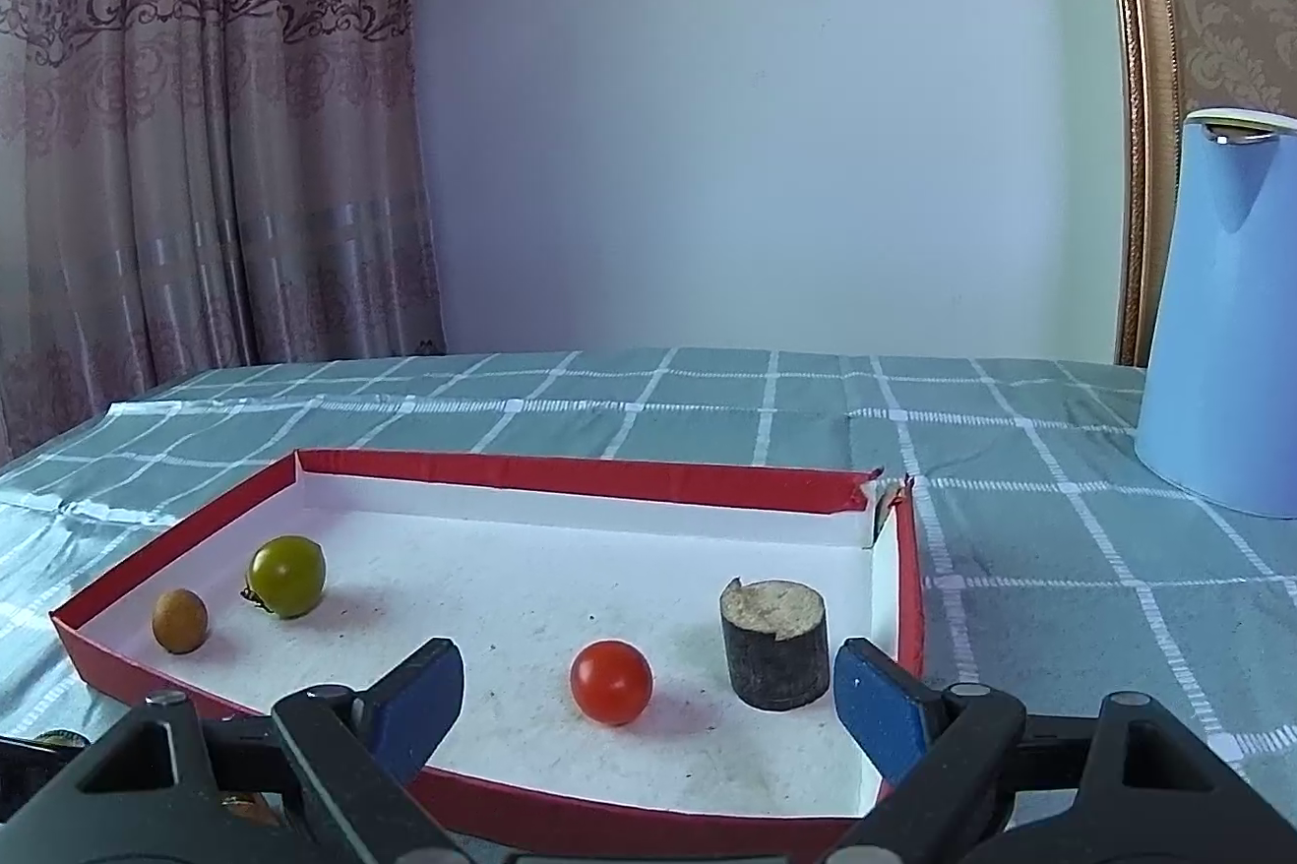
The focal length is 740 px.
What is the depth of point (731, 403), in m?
0.531
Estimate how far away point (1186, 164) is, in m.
0.335
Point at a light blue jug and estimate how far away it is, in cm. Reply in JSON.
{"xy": [1250, 353], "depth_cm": 31.3}
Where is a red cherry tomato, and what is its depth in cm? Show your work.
Location: (610, 673)
Endpoints: (611, 640), (611, 724)
Span in the image = 724 - 640 = 84 px
True span: about 2.8 cm
Depth = focal length * true span / span in the image = 740 * 2.8 / 84 = 24.7 cm
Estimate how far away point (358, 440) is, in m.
0.501
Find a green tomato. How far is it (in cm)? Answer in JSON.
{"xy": [288, 567], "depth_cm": 28.3}
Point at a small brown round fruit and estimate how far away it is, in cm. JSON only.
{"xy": [178, 620], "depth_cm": 25.9}
